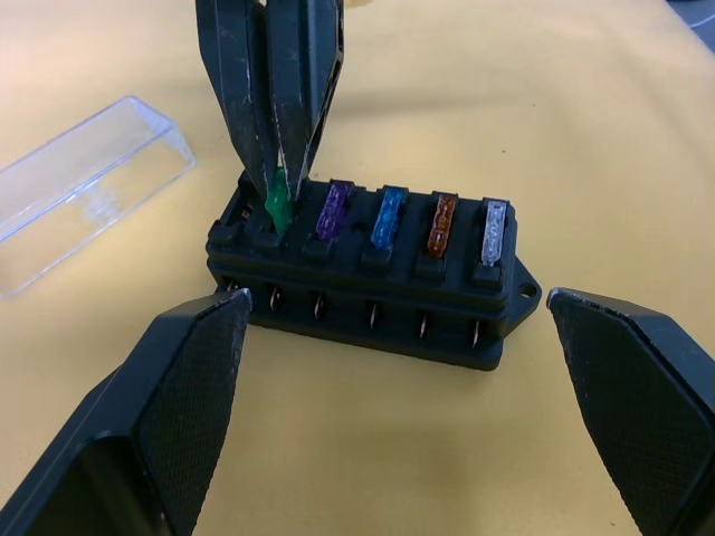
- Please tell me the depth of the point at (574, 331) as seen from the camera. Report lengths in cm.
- 9.2 centimetres
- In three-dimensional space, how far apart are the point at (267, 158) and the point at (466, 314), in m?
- 0.072 metres
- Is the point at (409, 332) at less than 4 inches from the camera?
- no
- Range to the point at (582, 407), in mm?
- 89 millimetres
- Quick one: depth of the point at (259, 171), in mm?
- 129 millimetres
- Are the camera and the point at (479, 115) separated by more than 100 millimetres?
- yes
